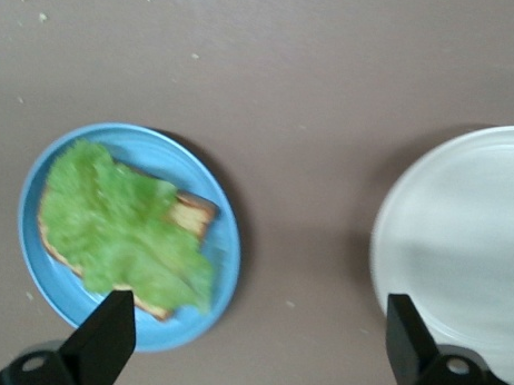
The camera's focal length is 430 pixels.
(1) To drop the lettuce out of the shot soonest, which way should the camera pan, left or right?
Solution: right
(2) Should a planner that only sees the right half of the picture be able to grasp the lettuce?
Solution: no
